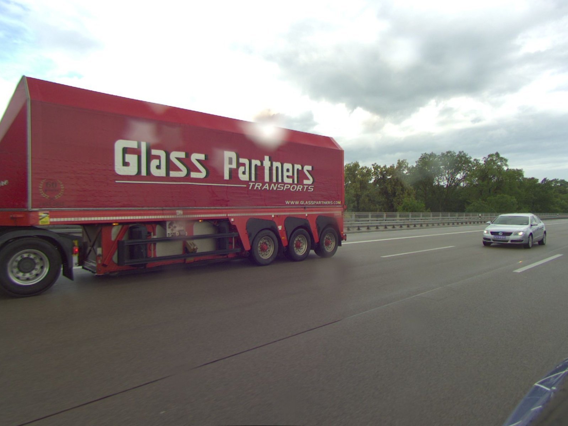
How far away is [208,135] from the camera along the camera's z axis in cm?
834

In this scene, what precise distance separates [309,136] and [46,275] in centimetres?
799

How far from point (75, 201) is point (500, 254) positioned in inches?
510

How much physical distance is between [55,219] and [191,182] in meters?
2.86

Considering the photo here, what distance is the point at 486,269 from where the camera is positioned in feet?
30.6

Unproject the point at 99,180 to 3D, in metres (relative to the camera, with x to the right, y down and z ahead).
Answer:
(-3.58, -0.61, 6.64)

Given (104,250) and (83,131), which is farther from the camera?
(104,250)

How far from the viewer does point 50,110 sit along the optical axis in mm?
6315

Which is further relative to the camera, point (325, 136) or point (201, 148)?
point (325, 136)

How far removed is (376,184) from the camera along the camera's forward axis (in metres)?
77.2

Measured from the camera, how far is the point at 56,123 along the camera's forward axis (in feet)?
20.3

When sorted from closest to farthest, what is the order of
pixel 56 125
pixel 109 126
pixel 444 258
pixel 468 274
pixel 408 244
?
pixel 56 125
pixel 109 126
pixel 468 274
pixel 444 258
pixel 408 244

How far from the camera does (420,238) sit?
19.5 metres

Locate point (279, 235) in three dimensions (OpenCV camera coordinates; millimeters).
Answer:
(-137, 602, 9984)

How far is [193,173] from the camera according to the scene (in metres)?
8.10

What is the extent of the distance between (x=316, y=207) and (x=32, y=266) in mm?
7584

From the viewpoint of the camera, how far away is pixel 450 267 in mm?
9464

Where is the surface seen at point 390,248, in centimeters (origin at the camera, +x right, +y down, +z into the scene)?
(420, 134, 1426)

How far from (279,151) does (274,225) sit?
204cm

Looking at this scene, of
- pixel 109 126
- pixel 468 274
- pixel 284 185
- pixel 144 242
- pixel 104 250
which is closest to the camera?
pixel 109 126

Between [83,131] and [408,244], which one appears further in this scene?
[408,244]

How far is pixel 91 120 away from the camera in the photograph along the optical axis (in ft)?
21.3

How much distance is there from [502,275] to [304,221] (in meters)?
5.08
